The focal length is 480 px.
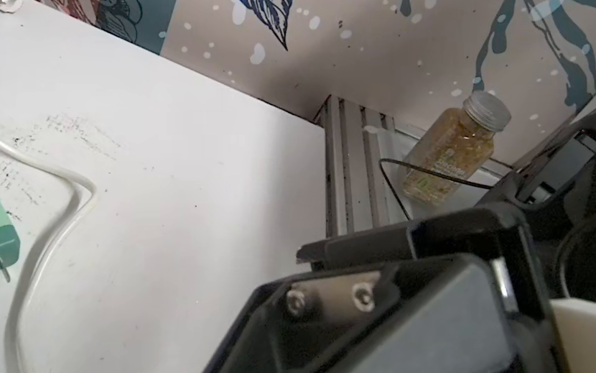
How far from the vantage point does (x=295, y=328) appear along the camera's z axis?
0.418 feet

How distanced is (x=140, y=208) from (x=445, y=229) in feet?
0.970

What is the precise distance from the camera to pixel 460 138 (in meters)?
0.516

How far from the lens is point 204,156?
45.3 cm

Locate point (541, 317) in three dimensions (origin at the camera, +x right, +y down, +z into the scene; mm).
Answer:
(54, 28, 125)

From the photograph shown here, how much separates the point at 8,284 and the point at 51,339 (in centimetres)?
4.5

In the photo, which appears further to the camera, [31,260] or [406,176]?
[406,176]

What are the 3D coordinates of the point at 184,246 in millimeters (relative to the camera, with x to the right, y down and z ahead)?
(-93, 45, 377)

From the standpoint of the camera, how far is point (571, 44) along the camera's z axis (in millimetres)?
587

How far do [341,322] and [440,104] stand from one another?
55.5 cm

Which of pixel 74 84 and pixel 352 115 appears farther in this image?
pixel 352 115

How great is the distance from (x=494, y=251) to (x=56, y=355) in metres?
0.259

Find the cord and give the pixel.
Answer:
(21, 364)

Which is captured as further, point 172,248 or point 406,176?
point 406,176

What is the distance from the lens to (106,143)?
1.317 ft

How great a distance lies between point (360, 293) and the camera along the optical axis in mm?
120

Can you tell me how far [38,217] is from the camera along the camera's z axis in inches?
12.85

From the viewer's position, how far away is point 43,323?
284 mm
